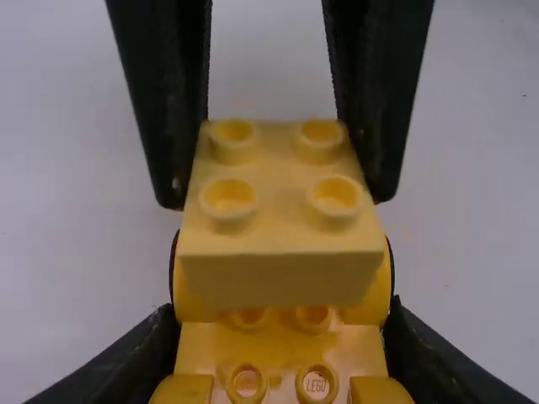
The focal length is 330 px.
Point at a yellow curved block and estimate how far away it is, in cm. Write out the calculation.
Location: (367, 390)
Edge pixels: (349, 390), (405, 390)
Size in pixels = 405 - 349 = 56 px
True size ~ 1.2 cm
Depth = focal length * true size / size in pixels = 330 * 1.2 / 56 = 7.1 cm
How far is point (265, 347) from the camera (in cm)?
7.6
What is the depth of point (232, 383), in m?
0.07
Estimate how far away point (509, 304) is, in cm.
11.1
